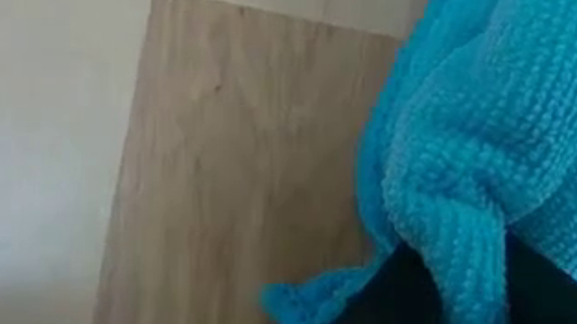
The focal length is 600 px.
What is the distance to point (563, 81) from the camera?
86mm

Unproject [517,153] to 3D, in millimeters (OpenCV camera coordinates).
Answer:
(35, -1, 87)

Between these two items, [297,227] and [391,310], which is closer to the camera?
[391,310]

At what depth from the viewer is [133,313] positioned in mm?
103

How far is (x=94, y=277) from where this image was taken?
10.2 cm

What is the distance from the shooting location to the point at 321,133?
10.8 centimetres

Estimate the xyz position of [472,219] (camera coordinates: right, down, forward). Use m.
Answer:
(0.027, 0.008, 0.084)

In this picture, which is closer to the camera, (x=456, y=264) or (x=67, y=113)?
(x=456, y=264)

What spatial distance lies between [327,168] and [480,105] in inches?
1.23

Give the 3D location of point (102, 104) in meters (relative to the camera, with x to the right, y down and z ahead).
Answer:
(-0.029, -0.009, 0.104)

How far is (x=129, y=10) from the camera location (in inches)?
4.13

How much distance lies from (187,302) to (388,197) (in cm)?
3.9

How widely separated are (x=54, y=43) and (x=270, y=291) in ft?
0.176

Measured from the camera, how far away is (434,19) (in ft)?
0.365

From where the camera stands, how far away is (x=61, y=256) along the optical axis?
0.335 ft

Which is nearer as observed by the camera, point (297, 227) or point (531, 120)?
point (531, 120)

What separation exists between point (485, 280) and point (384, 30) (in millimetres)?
51

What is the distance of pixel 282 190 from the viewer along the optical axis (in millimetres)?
107

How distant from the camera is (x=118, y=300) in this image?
10.3 centimetres

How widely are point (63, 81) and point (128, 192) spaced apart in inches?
0.80

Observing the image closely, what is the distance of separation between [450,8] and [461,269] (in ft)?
0.176
